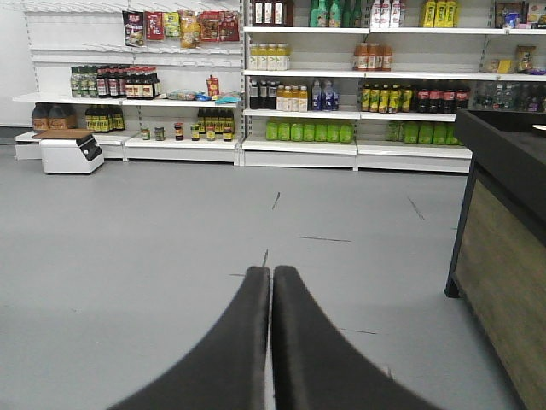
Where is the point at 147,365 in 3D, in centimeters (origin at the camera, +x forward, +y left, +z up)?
(135.2, 38.8, -55.0)

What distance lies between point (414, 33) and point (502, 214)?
229.3 centimetres

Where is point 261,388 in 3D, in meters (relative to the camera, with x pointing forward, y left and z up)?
(0.072, 0.001, -0.033)

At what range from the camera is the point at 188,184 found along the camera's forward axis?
113.42 inches

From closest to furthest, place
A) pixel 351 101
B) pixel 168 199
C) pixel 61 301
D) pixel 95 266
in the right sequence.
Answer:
pixel 61 301 < pixel 95 266 < pixel 168 199 < pixel 351 101

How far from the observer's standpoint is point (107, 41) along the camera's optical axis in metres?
3.44

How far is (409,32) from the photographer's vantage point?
9.442 feet

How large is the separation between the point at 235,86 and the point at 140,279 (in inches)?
83.08

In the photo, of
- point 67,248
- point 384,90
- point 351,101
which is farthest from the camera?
point 351,101

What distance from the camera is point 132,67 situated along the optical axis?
3412mm

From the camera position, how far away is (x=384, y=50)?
10.171 feet

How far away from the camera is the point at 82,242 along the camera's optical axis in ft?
6.91

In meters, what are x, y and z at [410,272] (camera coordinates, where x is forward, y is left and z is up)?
(1.872, -0.622, -0.358)

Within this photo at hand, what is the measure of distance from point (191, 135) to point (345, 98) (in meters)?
1.27

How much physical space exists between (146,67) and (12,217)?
164.9 centimetres

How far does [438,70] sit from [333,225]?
173.1 centimetres

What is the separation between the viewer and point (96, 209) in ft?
8.12

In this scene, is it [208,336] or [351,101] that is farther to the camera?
[351,101]

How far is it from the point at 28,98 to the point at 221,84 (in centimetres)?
152.5

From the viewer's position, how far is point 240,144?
3.31m

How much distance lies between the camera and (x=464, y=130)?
1454 mm

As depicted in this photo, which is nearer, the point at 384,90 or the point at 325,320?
the point at 325,320

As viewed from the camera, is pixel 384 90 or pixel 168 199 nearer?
pixel 168 199
